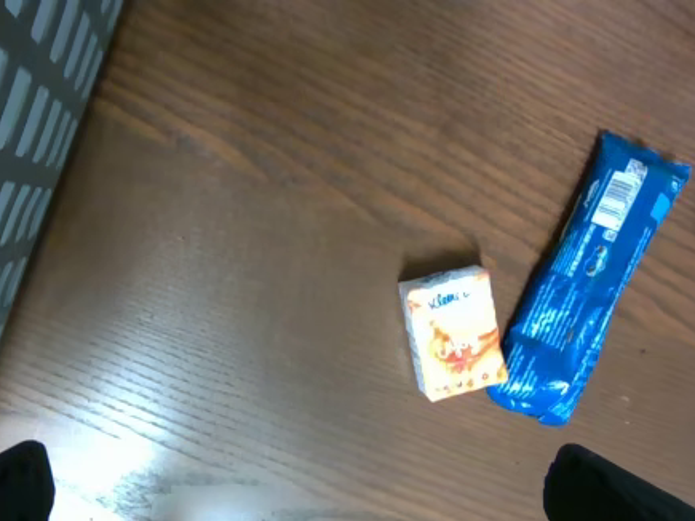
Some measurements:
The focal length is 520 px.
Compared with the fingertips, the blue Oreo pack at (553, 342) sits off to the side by 17 cm to the right.
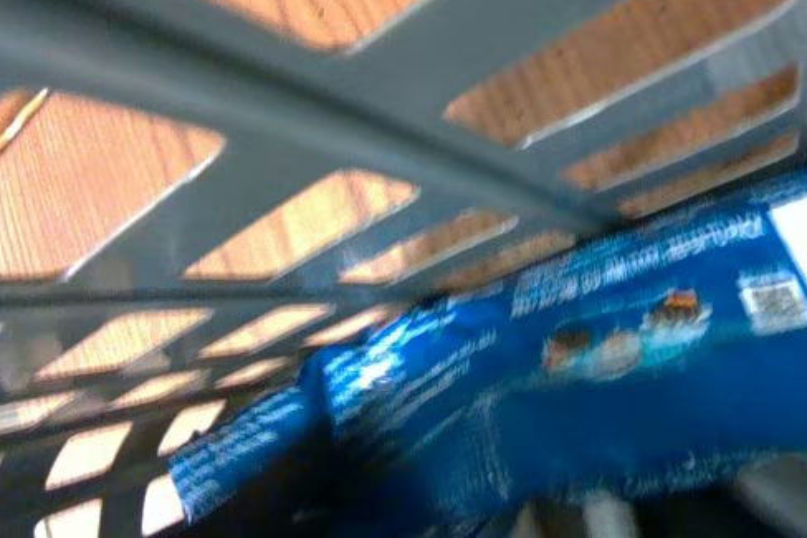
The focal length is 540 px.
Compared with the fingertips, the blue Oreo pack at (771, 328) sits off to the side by 4 cm to the right.
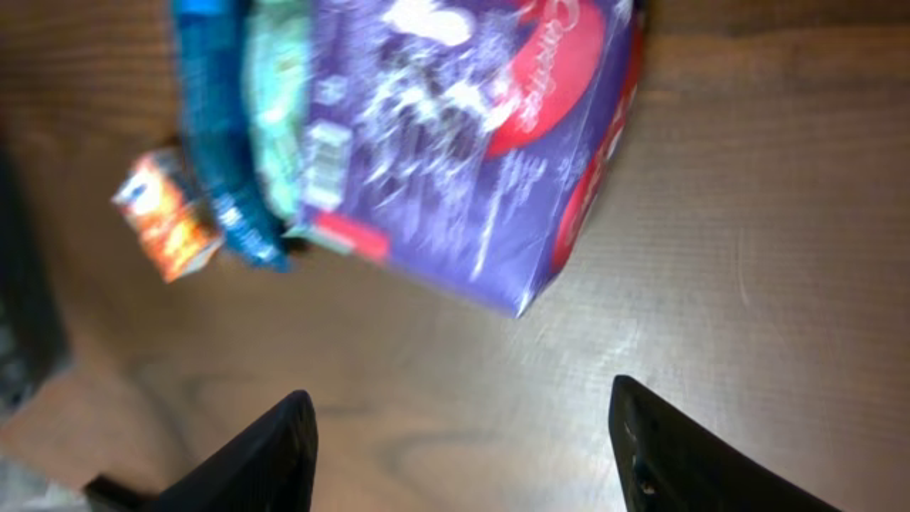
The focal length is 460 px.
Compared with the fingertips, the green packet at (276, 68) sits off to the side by 8 cm to the left.
